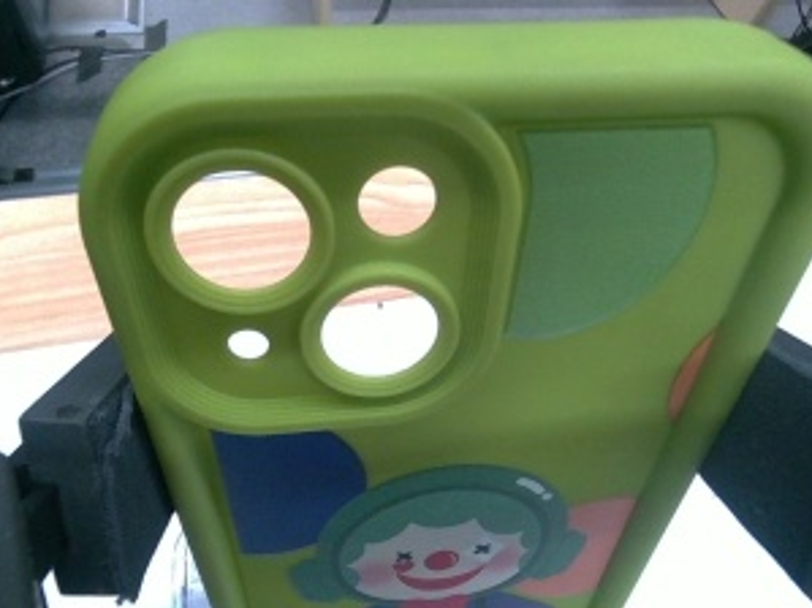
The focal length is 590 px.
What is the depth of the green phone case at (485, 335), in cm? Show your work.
Real span ≈ 7.5 cm
Opposite edges: (118, 335), (772, 335)
Apparent span = 772 − 118 = 654 px
Depth = focal length × real span / apparent span = 590 × 7.5 / 654 = 6.8 cm
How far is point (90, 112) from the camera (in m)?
1.324
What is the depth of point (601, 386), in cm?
7.4
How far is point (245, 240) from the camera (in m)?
0.303
